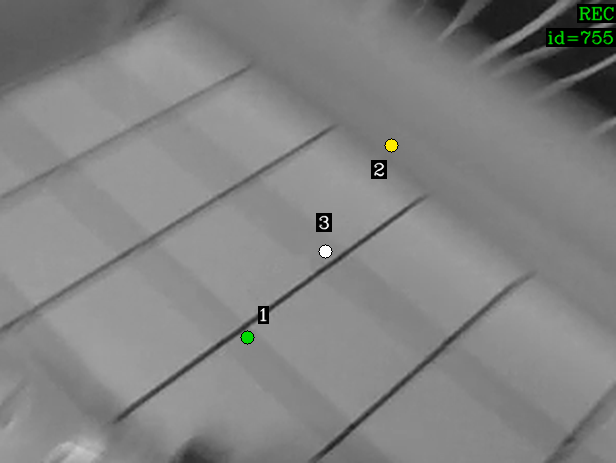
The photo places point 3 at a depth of sixty-one centimetres.
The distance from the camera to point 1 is fifty-four centimetres.
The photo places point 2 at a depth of sixty-nine centimetres.
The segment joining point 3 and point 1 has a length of ten centimetres.
